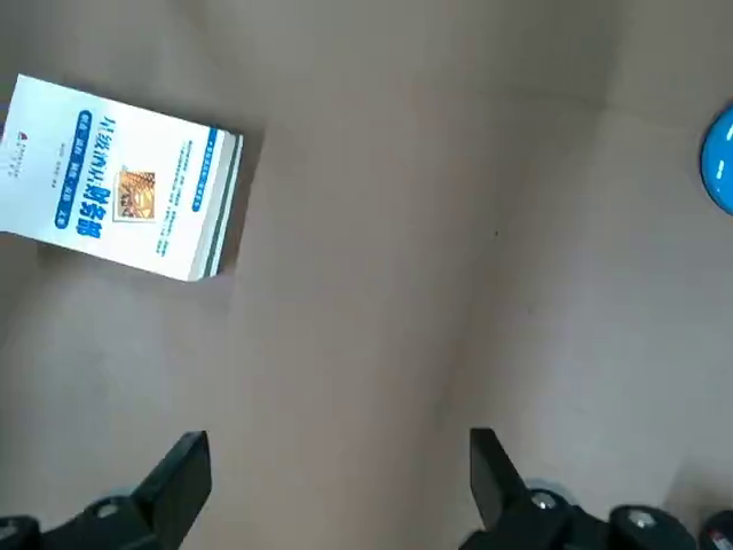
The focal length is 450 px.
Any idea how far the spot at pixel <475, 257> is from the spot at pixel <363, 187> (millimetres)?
154 mm.

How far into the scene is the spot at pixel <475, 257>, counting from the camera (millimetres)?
519 mm.

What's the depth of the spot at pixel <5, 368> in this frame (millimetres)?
561 mm.

